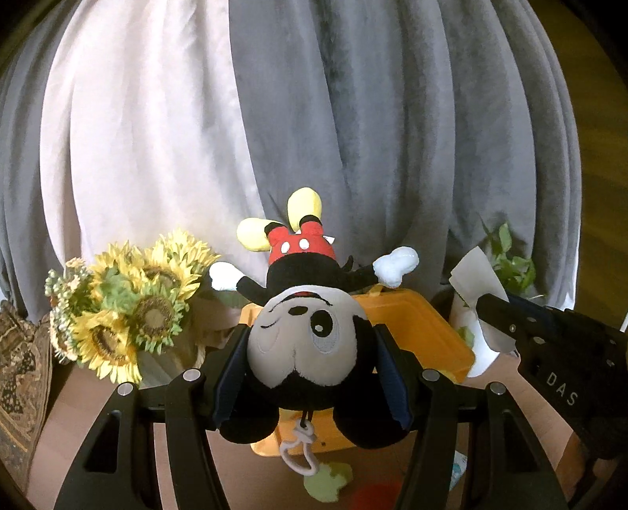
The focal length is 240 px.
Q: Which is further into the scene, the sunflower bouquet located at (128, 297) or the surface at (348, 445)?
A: The surface at (348, 445).
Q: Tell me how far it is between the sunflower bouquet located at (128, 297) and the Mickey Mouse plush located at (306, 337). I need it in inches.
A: 8.7in.
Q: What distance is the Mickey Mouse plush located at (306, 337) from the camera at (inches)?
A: 3.3in.
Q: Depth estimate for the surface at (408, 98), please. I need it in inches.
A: 12.8in.
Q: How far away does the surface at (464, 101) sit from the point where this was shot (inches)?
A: 12.5in.
